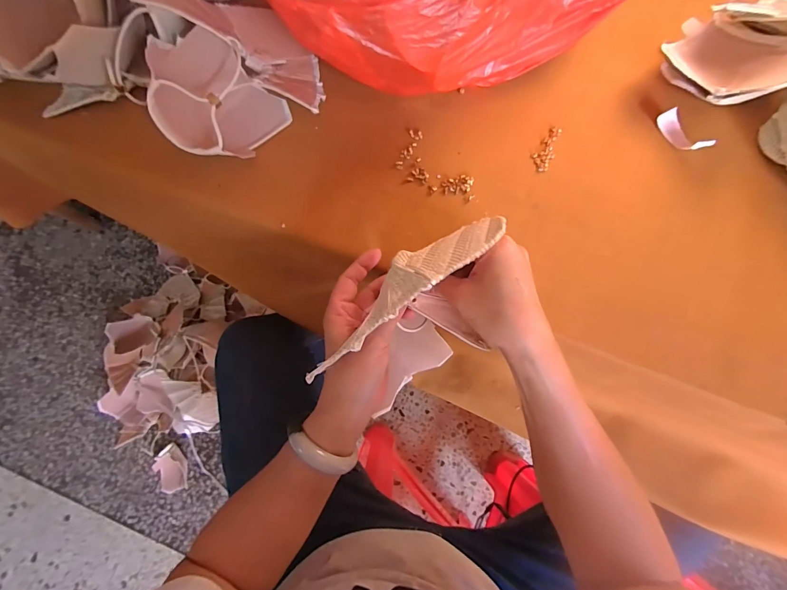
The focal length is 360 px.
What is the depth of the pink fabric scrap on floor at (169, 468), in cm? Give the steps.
Edges: (170, 443), (170, 494)
True span: about 13.6 cm
Apparent span = 494 - 443 = 51 px
Distance = focal length * true span / apparent span = 360 * 13.6 / 51 = 96.0 cm
